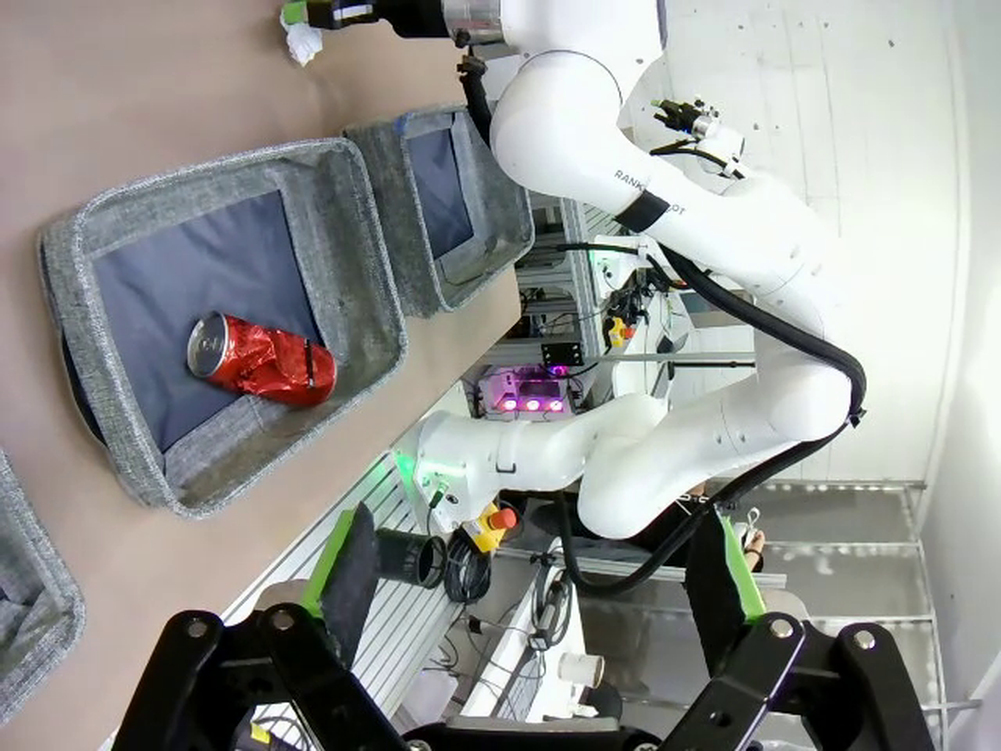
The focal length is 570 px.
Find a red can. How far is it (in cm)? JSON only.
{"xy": [247, 359], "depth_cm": 45.1}
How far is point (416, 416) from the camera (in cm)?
82.4
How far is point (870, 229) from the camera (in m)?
2.295
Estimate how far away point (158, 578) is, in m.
0.406
